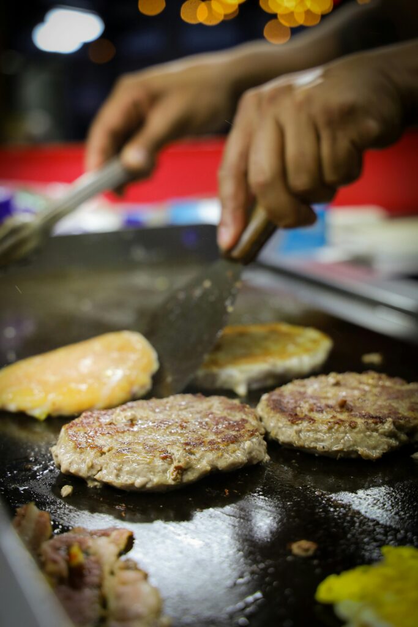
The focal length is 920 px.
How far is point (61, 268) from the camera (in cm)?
85.1
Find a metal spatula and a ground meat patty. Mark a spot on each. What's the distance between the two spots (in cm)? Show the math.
Metal spatula: pixel (202, 311), depth ≈ 57.4 cm
Ground meat patty: pixel (160, 441), depth ≈ 45.6 cm
Offset across the image ≈ 6.8 cm
Depth offset = 57.4 - 45.6 = 11.8 cm
Total distance = √(offset across the image² + depth offset²) = √(6.8² + 11.8²) = 13.6 cm
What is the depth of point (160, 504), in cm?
43.4
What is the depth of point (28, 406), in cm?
51.6
